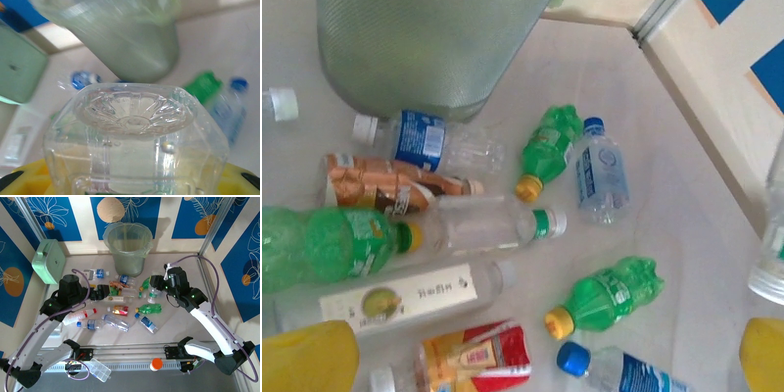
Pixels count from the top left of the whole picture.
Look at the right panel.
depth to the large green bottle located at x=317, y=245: 29 cm
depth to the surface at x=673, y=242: 58 cm
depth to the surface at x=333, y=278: 31 cm
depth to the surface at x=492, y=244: 39 cm
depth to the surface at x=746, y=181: 76 cm
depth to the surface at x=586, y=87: 67 cm
